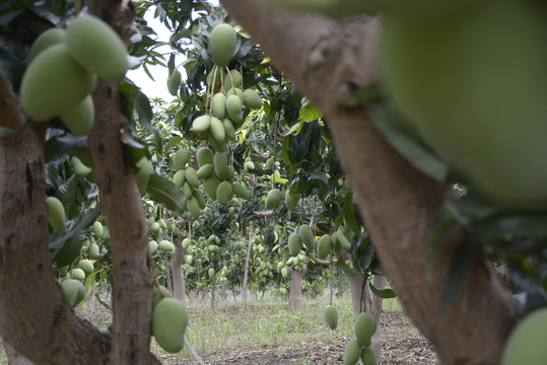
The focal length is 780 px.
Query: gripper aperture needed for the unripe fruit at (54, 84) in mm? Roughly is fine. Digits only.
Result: 82
